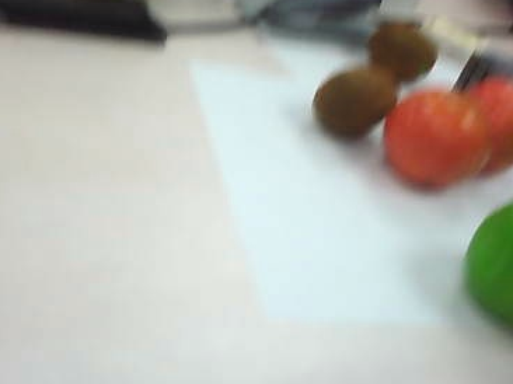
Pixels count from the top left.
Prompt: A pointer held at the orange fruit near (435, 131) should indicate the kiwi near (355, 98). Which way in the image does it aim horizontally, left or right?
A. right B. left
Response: B.

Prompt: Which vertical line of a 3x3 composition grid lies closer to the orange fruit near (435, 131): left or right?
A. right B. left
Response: A.

